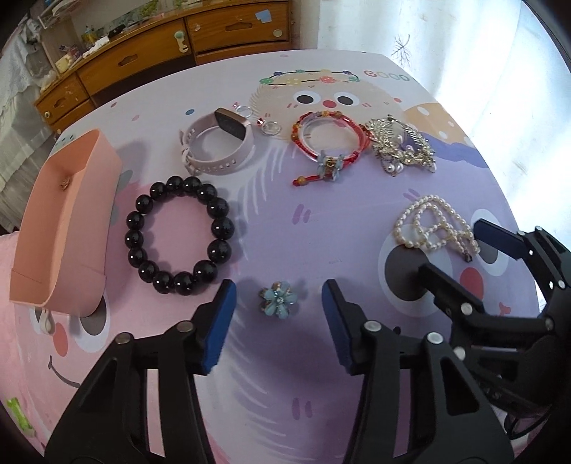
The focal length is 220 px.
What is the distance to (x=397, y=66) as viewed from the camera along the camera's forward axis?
0.267m

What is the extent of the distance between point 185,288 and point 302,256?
0.077 meters

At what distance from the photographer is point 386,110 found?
8.02 inches

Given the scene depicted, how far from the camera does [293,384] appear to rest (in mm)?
104

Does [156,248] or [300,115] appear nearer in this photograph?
[156,248]

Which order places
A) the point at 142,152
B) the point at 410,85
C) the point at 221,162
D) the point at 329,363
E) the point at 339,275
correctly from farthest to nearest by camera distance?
the point at 410,85
the point at 142,152
the point at 221,162
the point at 339,275
the point at 329,363

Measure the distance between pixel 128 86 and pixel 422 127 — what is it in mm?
955

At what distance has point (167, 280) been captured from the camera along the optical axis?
0.122 m

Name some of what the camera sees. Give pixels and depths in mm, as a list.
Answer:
- blue flower brooch (279, 302): 123 mm

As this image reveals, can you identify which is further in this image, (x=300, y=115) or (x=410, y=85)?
(x=410, y=85)

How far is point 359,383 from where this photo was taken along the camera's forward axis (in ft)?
0.334

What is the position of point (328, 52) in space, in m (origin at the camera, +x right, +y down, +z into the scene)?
(0.082, -0.288, 0.279)

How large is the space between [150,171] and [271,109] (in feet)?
0.438

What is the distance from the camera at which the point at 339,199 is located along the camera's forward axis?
0.155m

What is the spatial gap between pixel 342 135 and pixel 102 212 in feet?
0.739

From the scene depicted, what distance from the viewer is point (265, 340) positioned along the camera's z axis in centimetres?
11.7

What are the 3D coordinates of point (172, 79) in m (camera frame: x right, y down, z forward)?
(-0.167, -0.225, 0.257)

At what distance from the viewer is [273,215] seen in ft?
0.497
